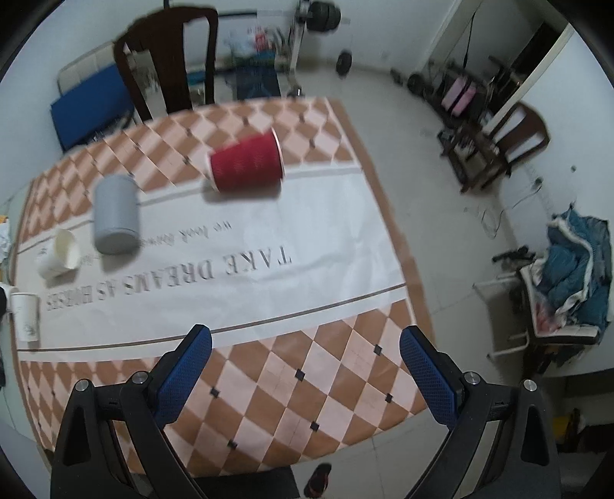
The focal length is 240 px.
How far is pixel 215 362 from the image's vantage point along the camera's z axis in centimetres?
26.8

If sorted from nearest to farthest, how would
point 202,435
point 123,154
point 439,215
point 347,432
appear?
point 202,435, point 347,432, point 123,154, point 439,215

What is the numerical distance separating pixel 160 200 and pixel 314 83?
1.905 metres

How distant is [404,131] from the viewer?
1.570m

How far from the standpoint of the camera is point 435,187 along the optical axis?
4.650 ft

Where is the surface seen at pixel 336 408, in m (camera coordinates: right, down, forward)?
(0.043, 0.202, 0.275)

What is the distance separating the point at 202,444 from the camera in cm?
22.5

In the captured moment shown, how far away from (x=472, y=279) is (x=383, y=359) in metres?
1.346

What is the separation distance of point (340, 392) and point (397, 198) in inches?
49.47

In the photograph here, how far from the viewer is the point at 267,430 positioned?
25.0 centimetres

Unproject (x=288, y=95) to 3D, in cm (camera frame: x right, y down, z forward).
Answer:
(-11.4, -114.7, 134.8)

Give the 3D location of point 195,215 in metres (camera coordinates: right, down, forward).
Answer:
(-0.165, -0.067, 0.324)

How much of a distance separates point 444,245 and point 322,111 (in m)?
1.183

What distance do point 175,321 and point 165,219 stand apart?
0.508 ft

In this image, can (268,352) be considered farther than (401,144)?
No

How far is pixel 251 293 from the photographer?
1.000ft

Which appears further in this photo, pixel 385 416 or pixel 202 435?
pixel 385 416

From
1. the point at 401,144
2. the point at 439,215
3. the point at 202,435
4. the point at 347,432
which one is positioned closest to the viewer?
the point at 202,435

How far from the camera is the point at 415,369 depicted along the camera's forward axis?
0.309 ft

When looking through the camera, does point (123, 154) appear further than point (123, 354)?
Yes

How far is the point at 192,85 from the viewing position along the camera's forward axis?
136.8 centimetres

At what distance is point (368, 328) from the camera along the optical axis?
1.042 feet

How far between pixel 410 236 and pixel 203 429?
1281 mm
